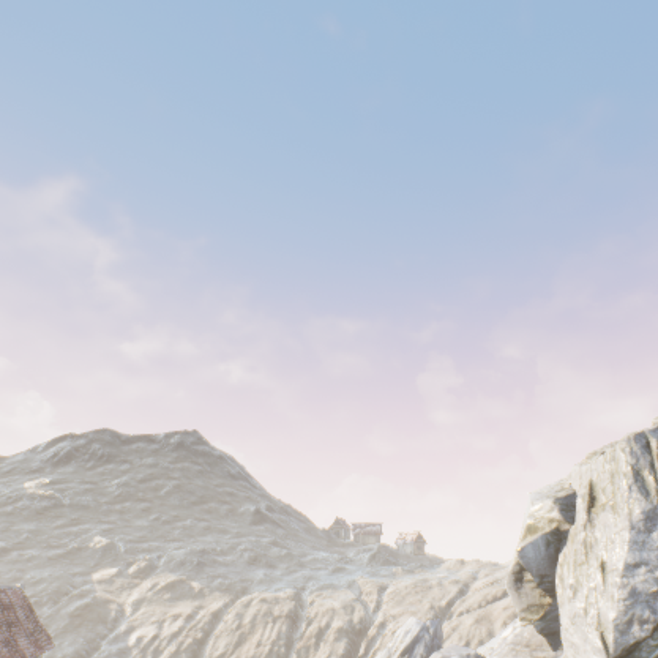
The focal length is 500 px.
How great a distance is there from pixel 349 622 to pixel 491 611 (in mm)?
15749

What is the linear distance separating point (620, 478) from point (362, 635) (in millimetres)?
41126

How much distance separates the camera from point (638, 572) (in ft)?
70.7

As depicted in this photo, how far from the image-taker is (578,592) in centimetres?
2514

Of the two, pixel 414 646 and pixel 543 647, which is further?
pixel 414 646

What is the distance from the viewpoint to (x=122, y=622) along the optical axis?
58.1 m

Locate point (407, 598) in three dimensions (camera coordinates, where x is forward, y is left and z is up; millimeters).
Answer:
(61431, -9866, -33475)

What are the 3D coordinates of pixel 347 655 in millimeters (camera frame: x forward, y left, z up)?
(49975, -2002, -32899)

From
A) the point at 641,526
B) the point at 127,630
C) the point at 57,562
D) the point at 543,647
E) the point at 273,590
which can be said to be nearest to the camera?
the point at 641,526

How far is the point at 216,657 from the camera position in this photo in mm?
50815

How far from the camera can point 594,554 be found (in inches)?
973

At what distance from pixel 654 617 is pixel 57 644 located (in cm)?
5516

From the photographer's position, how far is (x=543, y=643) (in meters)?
30.1

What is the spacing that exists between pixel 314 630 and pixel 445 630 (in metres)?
14.1

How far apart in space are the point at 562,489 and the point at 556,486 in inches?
47.2

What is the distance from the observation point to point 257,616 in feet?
190

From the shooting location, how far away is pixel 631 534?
73.0ft

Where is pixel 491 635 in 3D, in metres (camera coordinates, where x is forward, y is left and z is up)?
(46.42, -15.35, -28.86)

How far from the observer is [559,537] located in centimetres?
2994

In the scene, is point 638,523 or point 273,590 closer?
point 638,523

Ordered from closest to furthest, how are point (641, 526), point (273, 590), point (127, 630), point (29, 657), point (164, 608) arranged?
point (641, 526), point (29, 657), point (127, 630), point (164, 608), point (273, 590)

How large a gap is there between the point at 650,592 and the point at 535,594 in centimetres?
1259

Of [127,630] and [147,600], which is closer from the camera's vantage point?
[127,630]
